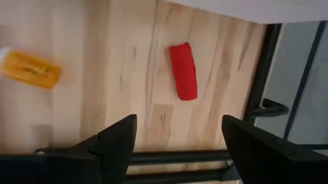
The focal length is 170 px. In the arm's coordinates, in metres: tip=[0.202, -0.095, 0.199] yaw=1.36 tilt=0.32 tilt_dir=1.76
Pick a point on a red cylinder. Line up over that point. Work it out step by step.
Red cylinder: at (184, 72)
Spot straight below the gripper: (137, 77)
Offset right in the image ~ 0.081 m
Offset up in the image ~ 0.009 m
Image right, in the arm's axes = (cos(yaw), sin(yaw)) = (cos(1.36), sin(1.36)) = (0.209, 0.978)
Image up, in the arm's axes = (-sin(yaw), cos(yaw)) = (-0.978, 0.209)
Move = offset right * image right + offset up * image up = 0.081 * (0.209, 0.978) + 0.009 * (-0.978, 0.209) = (0.008, 0.081) m
Goal = tip + move = (0.202, -0.095) + (0.008, 0.081) = (0.210, -0.014) m
Distance to move = sqrt(0.008**2 + 0.081**2) = 0.081 m
Lined up before the move (within 0.02 m)? 0.081 >= 0.02, so no
